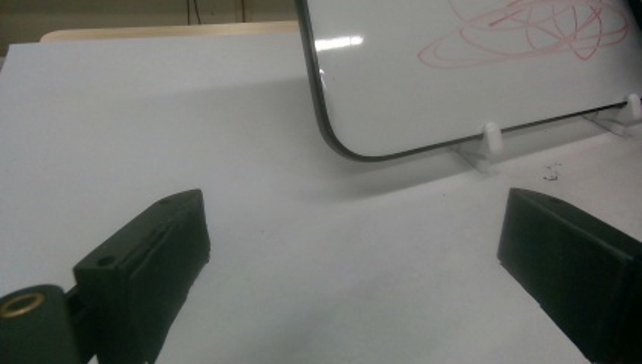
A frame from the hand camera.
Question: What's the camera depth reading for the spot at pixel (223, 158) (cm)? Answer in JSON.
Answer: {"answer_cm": 23.2}

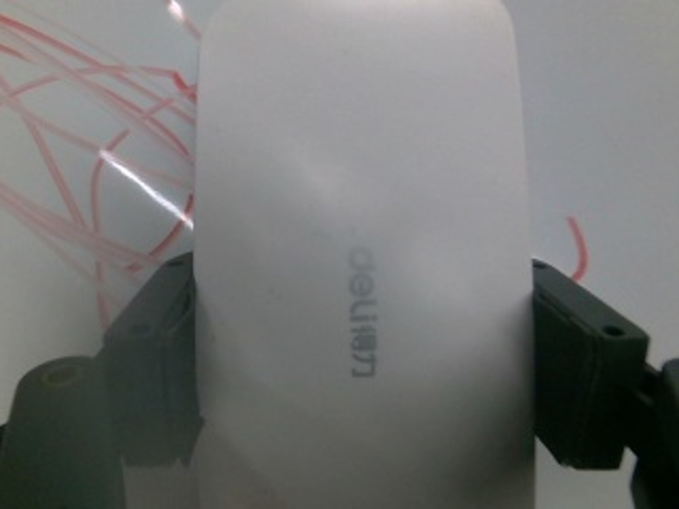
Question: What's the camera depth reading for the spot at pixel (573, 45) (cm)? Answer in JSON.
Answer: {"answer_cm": 12.6}

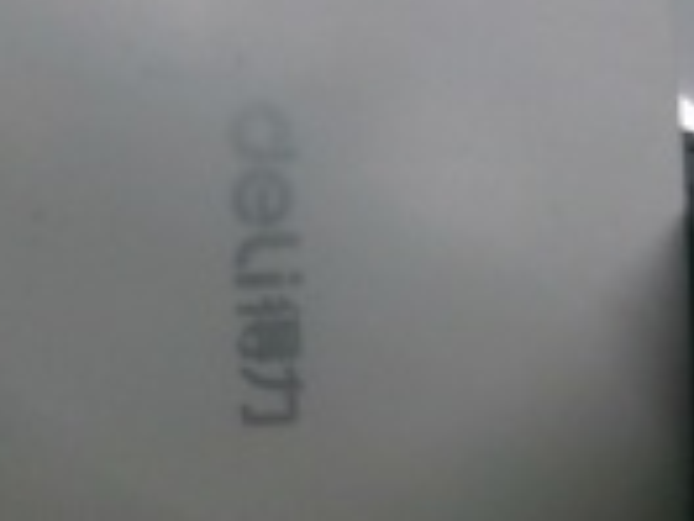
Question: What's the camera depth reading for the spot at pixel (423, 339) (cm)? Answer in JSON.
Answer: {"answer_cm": 8.2}

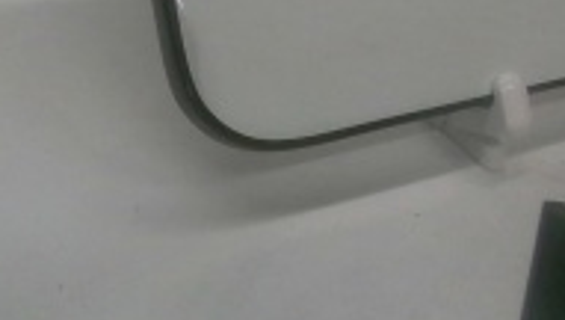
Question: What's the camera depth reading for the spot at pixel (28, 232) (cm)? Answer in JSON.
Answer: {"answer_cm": 19.4}

